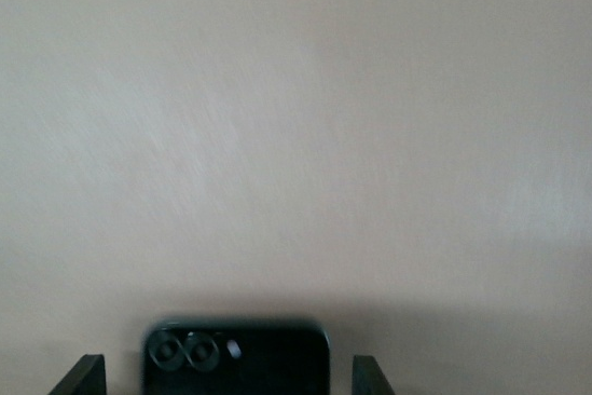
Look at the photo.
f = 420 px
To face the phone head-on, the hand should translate 0.3 centimetres to the right and 0.8 centimetres down.
